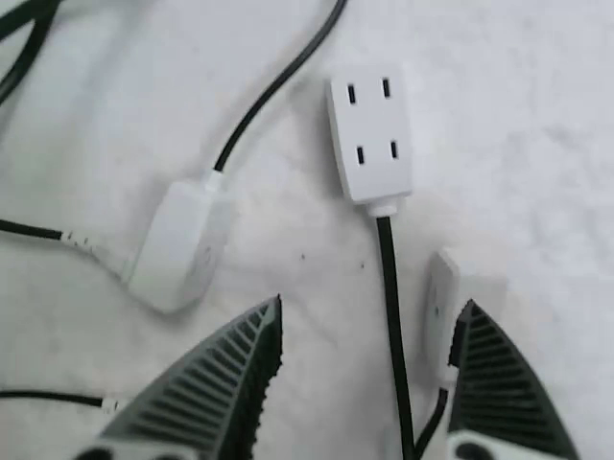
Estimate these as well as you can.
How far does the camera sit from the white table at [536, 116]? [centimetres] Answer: 16.5
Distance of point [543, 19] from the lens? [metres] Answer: 0.159
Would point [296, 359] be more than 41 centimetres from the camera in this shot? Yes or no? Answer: no
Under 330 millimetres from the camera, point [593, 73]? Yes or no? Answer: yes
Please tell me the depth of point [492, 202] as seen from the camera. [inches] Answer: 6.8
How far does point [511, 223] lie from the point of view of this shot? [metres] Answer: 0.174
